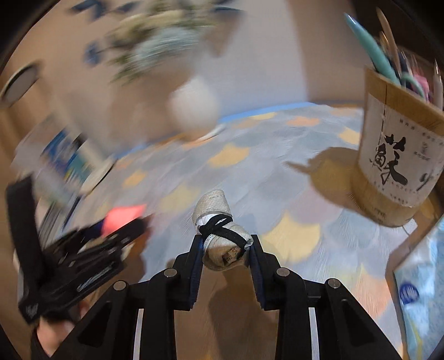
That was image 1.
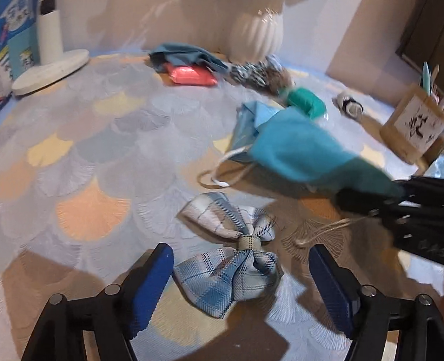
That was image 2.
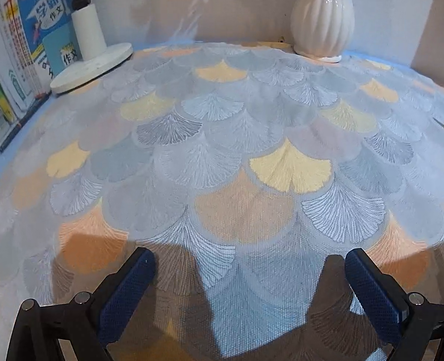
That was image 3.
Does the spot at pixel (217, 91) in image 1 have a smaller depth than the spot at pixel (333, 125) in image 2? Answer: nope
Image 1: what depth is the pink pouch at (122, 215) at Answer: 181 mm
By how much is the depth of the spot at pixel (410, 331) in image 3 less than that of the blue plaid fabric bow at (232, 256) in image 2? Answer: 79 mm
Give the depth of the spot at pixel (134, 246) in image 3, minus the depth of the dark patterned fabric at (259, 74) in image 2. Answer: -139 mm
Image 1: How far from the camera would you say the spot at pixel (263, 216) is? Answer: 163 mm
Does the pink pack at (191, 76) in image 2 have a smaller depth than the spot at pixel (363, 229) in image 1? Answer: nope
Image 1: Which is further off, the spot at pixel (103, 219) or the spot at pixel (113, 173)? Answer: the spot at pixel (113, 173)
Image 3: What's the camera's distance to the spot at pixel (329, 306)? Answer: 92 mm
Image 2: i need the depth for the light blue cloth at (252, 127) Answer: 192 mm
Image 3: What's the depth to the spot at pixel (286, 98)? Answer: 197 mm
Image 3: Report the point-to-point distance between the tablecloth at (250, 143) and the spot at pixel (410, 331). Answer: 147 mm
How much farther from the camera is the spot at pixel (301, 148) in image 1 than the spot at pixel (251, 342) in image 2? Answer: 107 mm
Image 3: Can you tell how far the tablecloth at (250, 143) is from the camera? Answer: 162 mm
